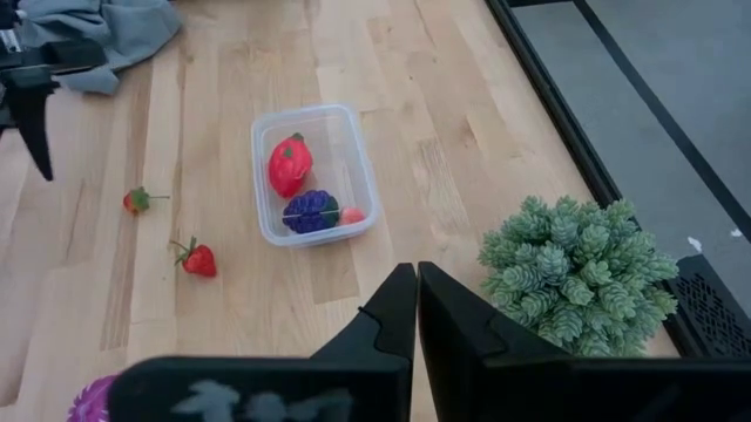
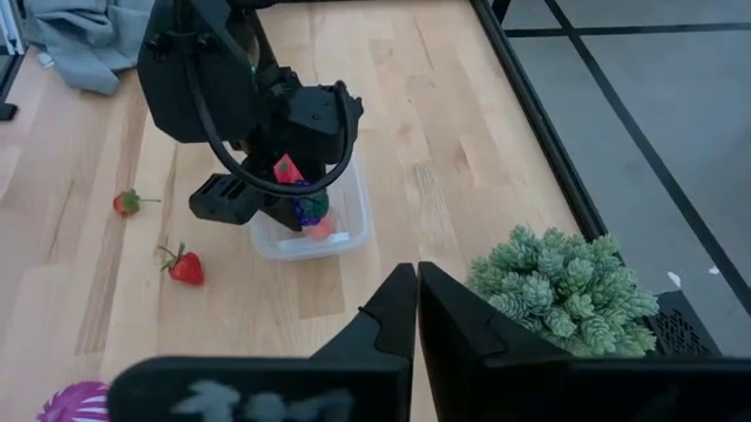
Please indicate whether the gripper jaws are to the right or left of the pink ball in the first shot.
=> right
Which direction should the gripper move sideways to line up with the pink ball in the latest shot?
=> left
